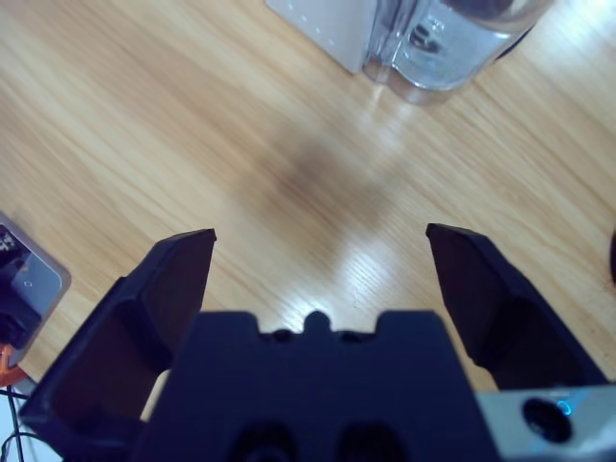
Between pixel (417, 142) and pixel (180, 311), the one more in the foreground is pixel (180, 311).
